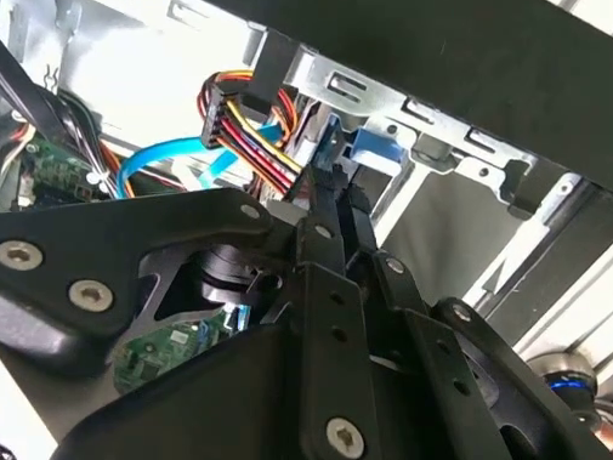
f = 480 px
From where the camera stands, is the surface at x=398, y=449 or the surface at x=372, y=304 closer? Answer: the surface at x=398, y=449
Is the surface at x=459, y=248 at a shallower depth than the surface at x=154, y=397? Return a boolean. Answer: false
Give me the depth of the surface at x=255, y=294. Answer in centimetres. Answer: 11.1 centimetres
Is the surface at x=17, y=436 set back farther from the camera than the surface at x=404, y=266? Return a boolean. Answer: false
